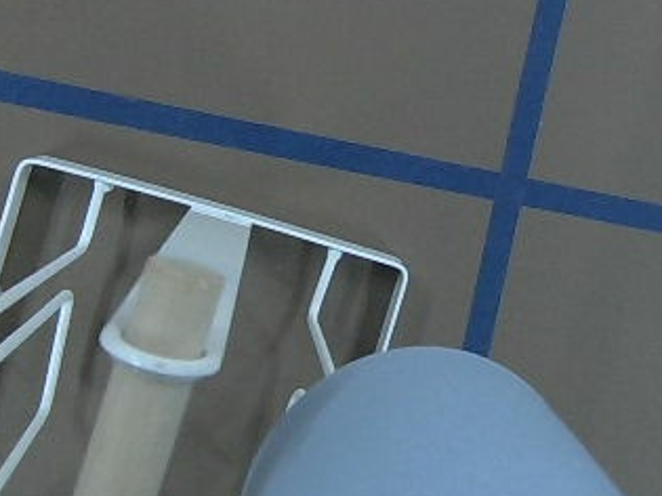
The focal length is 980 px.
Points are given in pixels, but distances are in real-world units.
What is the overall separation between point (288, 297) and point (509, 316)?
3.09 inches

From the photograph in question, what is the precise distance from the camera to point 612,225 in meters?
0.341

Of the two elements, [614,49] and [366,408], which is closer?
[366,408]

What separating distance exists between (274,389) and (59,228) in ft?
0.298

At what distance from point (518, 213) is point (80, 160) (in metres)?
0.150

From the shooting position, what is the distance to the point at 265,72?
0.330m

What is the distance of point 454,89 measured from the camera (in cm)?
33.2

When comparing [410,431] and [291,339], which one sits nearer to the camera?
[410,431]

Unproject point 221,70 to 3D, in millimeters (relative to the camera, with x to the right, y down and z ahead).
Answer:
(-36, -60, 330)

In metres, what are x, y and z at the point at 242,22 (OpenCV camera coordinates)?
(-0.029, -0.076, 0.327)

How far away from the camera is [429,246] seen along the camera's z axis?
1.119 feet

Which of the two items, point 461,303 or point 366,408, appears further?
point 461,303

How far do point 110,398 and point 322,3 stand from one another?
19.4 cm

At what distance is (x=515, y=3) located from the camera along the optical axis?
328 millimetres

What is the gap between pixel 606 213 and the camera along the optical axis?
341 mm

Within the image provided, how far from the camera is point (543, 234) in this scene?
1.120 ft

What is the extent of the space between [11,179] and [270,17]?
10.1 cm

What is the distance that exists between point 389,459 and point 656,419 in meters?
0.229

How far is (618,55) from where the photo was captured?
0.331m

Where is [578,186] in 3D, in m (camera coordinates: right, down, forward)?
(0.088, -0.022, 0.339)

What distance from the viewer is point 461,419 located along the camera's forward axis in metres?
0.162
